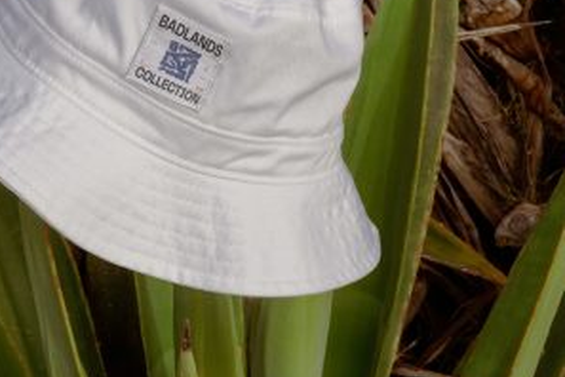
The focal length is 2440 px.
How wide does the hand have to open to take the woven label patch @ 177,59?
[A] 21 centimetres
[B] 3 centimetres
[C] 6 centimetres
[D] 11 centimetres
C
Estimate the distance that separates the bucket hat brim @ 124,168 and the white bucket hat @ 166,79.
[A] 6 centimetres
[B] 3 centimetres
A
